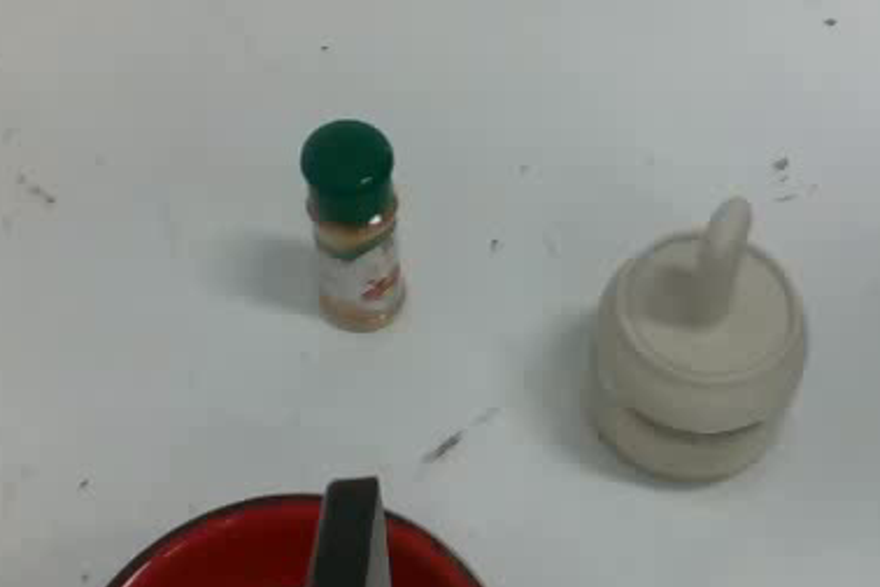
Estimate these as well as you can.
(1) With the camera at the origin and axes x right, y down, z forward, what are the coordinates of the green-capped small spice bottle in mm?
Solution: (-47, -67, 535)
